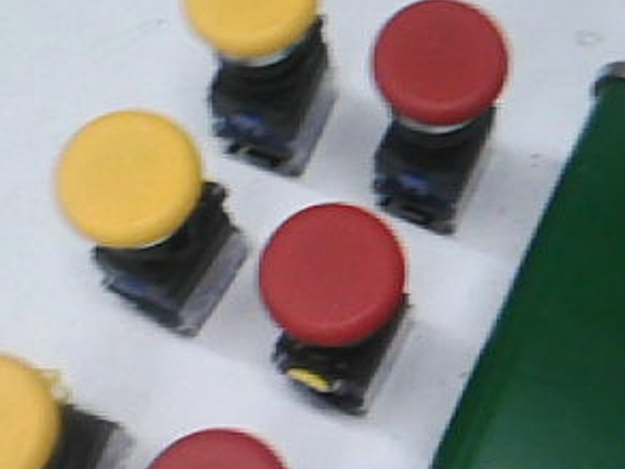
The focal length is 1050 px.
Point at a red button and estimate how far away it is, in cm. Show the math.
Pixel: (437, 52)
Endpoints: (373, 62), (506, 62)
Size in the image = 506 - 373 = 133 px
True size: about 3.6 cm
Distance from the camera = focal length * true size / size in the image = 1050 * 3.6 / 133 = 28.4 cm
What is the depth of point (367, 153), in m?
0.36
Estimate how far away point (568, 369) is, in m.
0.27
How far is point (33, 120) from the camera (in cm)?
36.6
